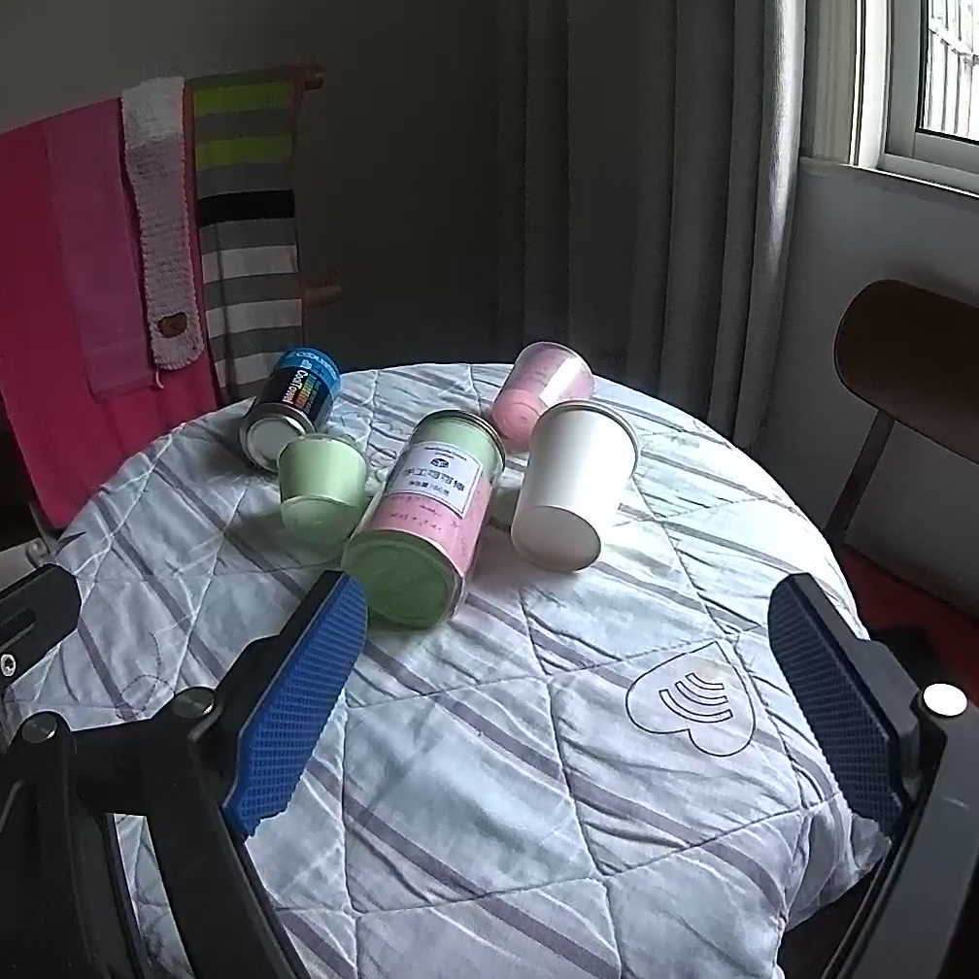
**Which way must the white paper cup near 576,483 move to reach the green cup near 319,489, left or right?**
Left.

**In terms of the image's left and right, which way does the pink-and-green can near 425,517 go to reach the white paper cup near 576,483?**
Right.

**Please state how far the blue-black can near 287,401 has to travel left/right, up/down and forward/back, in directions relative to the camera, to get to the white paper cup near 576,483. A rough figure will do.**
Right: 21 cm, down: 5 cm, back: 8 cm.

